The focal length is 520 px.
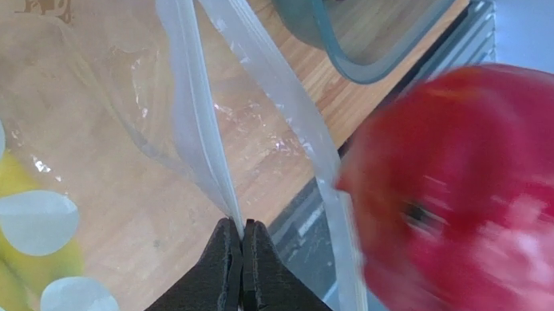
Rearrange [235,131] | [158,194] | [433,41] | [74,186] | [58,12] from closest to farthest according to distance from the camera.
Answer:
[58,12] → [74,186] → [158,194] → [235,131] → [433,41]

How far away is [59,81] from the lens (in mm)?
313

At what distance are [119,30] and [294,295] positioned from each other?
27.6 cm

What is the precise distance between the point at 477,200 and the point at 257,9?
321 millimetres

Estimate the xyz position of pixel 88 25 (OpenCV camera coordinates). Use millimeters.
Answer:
(-117, -81, 315)

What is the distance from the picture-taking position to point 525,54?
78.4 centimetres

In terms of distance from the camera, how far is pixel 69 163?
0.33 m

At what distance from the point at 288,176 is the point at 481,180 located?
38.1 centimetres

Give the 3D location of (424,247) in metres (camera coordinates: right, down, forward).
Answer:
(0.038, 0.024, 0.138)

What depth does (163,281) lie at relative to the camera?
420mm

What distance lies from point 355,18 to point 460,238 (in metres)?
0.42

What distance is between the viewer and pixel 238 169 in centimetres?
45.3

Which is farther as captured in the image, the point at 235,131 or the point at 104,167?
the point at 235,131

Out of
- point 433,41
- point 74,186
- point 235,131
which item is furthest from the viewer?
point 433,41

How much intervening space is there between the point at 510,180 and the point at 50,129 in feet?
0.89

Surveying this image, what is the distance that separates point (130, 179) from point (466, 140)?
0.911ft

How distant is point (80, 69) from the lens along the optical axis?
32.0cm

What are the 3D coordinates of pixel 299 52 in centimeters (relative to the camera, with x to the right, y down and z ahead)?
(2.0, -9.3, 47.2)

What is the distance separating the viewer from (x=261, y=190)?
19.05 inches

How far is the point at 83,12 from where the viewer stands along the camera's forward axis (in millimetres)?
311

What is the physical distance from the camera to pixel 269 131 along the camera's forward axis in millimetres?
469

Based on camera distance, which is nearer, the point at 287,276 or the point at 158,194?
the point at 287,276

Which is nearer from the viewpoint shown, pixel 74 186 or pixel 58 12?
pixel 58 12
